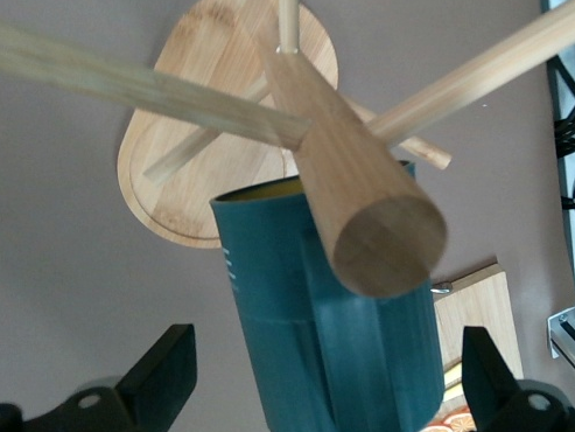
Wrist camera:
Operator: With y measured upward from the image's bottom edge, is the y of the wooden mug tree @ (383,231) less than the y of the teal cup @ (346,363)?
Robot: No
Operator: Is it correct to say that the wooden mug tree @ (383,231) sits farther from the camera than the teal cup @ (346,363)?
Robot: No
